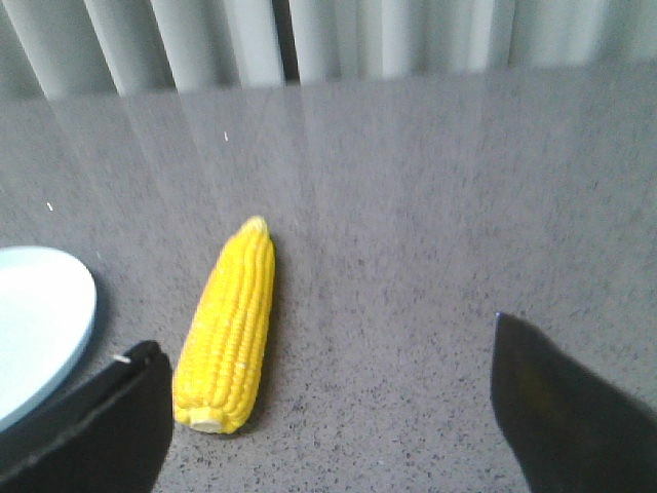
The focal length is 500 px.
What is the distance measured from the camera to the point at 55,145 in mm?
616

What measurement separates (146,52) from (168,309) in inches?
17.78

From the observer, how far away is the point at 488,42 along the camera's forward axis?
0.648 metres

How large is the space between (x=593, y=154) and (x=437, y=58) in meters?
0.272

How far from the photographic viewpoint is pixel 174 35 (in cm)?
67.0

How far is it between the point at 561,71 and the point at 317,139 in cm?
33.0

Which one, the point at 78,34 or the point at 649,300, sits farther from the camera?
the point at 78,34

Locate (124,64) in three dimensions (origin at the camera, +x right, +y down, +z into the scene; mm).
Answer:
(-273, -232, 695)

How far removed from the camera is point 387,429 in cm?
30.5

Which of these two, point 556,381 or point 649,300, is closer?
point 556,381

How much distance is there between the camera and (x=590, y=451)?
78mm

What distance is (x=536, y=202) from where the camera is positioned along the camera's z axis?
451 mm

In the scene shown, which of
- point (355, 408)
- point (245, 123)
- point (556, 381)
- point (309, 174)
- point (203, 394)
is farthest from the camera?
point (245, 123)

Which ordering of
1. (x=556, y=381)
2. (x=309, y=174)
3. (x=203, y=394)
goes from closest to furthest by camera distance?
1. (x=556, y=381)
2. (x=203, y=394)
3. (x=309, y=174)

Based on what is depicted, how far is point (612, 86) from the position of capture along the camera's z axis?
601mm

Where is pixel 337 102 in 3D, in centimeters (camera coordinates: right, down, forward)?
(1.5, -16.7, 63.9)

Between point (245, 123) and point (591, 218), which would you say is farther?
point (245, 123)

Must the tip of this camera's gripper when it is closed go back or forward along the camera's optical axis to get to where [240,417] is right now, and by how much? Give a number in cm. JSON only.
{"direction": "forward", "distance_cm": 17.8}

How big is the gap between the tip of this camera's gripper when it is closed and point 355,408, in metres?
0.215

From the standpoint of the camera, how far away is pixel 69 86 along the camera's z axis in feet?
2.392

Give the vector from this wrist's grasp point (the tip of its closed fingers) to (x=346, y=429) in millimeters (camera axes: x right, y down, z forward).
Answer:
(10, 86, 190)

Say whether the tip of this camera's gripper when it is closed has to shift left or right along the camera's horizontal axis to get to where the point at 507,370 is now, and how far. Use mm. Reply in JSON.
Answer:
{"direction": "right", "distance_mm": 36}

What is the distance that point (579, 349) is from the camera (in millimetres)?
334

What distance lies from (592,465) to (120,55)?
74.1 cm

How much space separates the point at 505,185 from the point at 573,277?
0.123m

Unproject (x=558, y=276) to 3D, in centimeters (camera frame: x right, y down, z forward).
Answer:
(17.6, 3.2, 38.3)

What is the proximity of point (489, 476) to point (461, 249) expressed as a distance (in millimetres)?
183
